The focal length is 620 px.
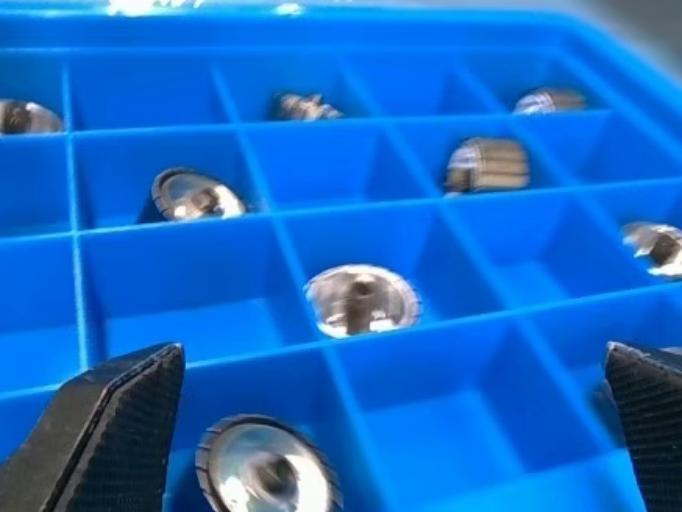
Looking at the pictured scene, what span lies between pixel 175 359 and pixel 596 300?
12.6cm

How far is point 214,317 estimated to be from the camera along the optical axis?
0.606 feet

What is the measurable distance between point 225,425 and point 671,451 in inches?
3.45

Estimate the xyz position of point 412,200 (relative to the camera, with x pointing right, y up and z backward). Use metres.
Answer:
(0.022, 0.017, -0.194)

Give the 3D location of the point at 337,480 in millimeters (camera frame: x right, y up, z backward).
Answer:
(-1, -52, -138)

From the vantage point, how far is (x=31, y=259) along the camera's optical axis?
0.156 meters

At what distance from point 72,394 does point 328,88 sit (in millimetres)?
201

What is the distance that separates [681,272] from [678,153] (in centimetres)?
5.4

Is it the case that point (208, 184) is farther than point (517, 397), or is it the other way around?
point (208, 184)

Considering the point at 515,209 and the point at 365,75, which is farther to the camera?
the point at 365,75

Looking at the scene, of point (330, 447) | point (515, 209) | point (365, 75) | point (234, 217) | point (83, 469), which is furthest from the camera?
point (365, 75)

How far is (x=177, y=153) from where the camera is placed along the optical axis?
0.664ft

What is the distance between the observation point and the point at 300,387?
149 mm

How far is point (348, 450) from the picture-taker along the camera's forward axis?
0.136 m

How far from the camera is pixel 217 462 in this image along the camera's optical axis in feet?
0.415

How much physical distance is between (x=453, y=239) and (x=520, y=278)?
4.3 centimetres

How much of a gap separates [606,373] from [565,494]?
0.95 inches

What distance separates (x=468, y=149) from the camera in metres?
0.232

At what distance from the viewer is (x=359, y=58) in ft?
0.833

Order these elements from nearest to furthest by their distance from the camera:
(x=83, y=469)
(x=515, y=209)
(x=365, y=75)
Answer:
(x=83, y=469) < (x=515, y=209) < (x=365, y=75)

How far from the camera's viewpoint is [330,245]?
0.191 m

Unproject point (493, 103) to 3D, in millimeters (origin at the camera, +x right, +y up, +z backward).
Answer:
(62, 61, -254)

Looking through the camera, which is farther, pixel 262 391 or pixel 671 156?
pixel 671 156
